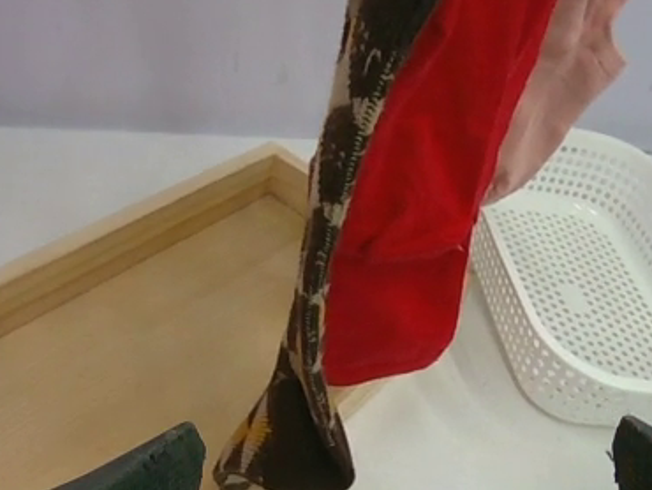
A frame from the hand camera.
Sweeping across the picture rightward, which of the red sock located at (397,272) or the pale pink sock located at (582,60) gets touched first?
The red sock.
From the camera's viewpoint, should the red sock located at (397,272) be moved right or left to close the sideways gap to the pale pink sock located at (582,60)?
Right.
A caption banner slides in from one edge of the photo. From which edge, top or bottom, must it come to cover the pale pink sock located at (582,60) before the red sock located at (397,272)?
Top.
